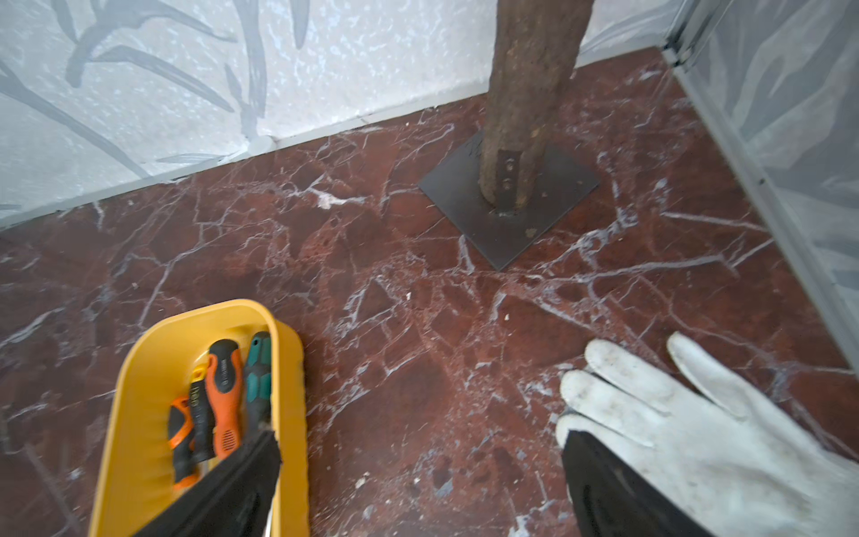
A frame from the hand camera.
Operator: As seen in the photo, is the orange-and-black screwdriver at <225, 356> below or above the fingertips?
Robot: above
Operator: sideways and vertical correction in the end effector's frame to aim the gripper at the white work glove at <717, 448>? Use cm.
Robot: right 22.3, down 12.7
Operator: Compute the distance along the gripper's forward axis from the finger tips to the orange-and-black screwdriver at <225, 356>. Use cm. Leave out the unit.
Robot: 16.6
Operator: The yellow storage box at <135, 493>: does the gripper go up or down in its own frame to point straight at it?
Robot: down
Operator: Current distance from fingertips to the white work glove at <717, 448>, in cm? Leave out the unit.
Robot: 27.1
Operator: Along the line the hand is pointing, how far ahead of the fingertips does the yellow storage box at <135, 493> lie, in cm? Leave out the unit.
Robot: 9.4
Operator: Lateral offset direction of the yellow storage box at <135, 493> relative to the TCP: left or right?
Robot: left
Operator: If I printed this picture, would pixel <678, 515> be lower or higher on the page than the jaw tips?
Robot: lower
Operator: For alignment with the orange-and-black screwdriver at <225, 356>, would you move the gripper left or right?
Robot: left
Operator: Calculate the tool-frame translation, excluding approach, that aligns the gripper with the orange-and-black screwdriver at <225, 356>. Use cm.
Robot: left 19.4, down 11.6
